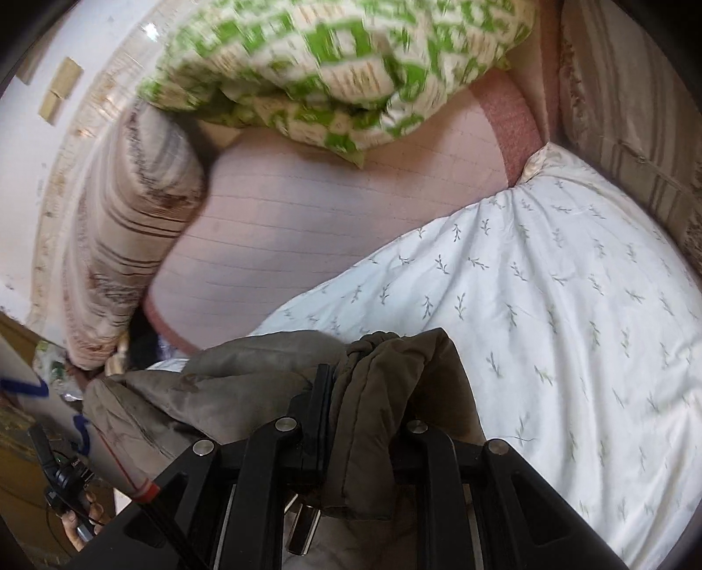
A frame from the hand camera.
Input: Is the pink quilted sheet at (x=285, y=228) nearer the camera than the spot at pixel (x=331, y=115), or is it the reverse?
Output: spot at pixel (x=331, y=115)
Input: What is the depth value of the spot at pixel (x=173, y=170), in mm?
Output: 273
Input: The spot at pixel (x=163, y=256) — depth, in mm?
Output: 380
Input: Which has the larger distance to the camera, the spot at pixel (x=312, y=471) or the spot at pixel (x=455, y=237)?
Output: spot at pixel (x=455, y=237)
